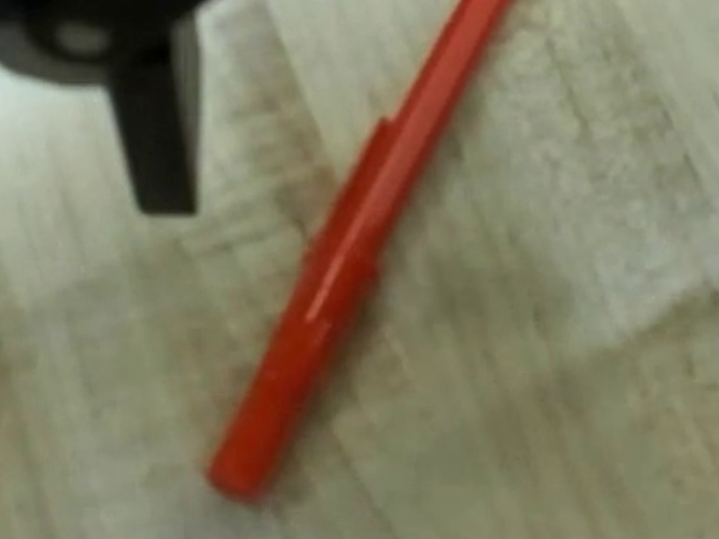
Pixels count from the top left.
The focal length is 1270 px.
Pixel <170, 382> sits 18cm from the camera.
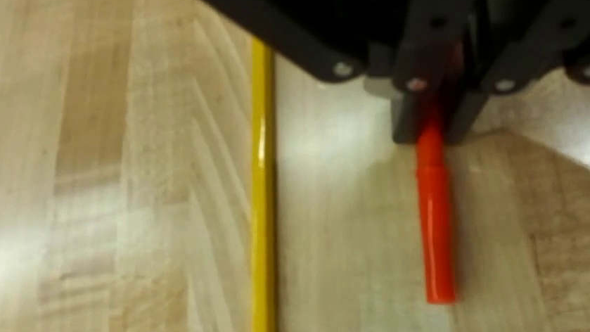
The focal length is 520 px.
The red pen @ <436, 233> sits 13cm from the camera.
